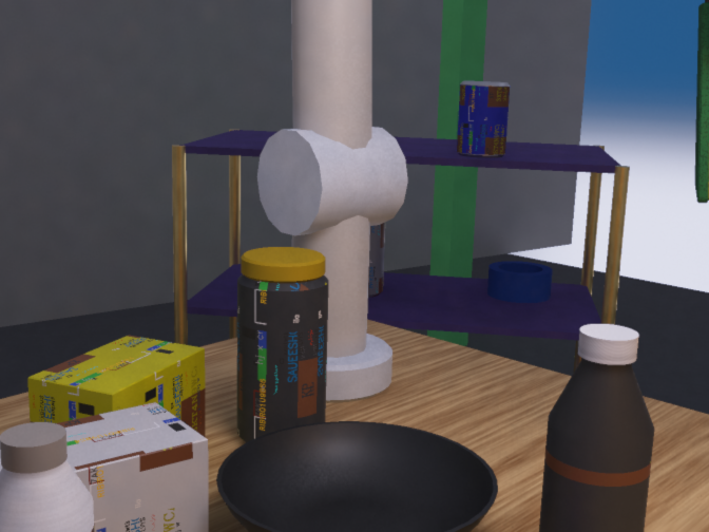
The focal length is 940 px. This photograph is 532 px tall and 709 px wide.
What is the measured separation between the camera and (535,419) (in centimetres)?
80.8

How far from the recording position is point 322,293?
71.3cm

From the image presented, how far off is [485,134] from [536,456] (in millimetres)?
737

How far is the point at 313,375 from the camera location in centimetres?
72.0

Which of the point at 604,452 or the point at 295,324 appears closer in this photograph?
the point at 604,452

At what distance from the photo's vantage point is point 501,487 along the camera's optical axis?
680 millimetres

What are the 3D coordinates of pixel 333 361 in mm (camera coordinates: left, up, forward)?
(18, -85, 836)

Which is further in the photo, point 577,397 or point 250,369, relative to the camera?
point 250,369

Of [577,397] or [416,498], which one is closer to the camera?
[577,397]

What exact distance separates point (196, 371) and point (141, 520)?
0.18 m

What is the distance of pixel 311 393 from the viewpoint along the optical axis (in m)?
0.72

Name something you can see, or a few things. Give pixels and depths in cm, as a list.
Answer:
- bottle [598,440]: 47.5 cm
- jar [281,340]: 70.2 cm

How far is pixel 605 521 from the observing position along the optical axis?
19.02 inches

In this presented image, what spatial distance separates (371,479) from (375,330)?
1.302 ft

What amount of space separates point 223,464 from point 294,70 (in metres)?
0.36

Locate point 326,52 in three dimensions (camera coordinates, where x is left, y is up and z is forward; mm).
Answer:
(24, 180, 791)

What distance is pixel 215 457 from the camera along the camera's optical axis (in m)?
0.72

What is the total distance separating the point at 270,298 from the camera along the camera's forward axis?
2.281ft
